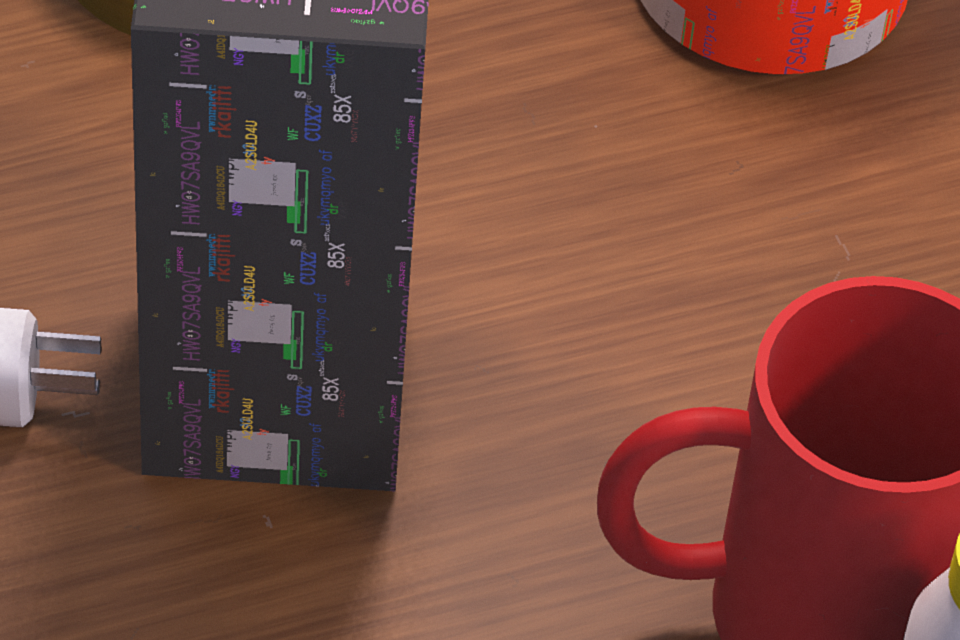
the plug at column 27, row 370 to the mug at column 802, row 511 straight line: 226 millimeters
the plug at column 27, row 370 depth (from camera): 1045 millimeters
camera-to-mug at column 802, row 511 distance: 962 millimeters
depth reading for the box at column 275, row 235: 973 millimeters
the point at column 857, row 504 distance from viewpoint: 949 millimeters
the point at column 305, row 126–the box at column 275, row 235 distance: 44 millimeters
